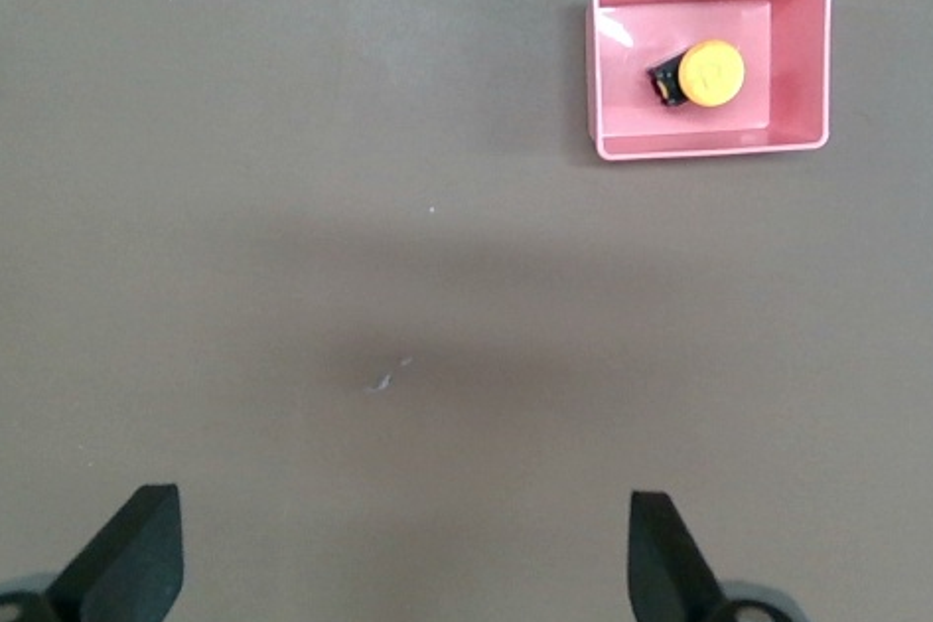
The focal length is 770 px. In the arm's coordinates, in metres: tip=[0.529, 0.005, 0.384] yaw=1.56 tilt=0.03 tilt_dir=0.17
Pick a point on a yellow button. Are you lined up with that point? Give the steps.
Yellow button: pixel (715, 72)
Where the gripper would land: (439, 236)
Gap right in the picture ≈ 0.165 m
Gap up in the picture ≈ 0.109 m
Picture right, in the arm's axes = (cos(yaw), sin(yaw)) = (cos(1.56), sin(1.56)) = (0.011, 1.000)
Picture up, in the arm's axes = (-sin(yaw), cos(yaw)) = (-1.000, 0.011)
Move = gap right × picture right + gap up × picture up = 0.165 × (0.011, 1.000) + 0.109 × (-1.000, 0.011) = (-0.107, 0.166) m
Goal = tip + move = (0.529, 0.005) + (-0.107, 0.166) = (0.422, 0.171) m
Length of the move = √((-0.107)² + 0.166²) = 0.197 m
Lined up (within 0.02 m)? 0.197 ≥ 0.02, so no
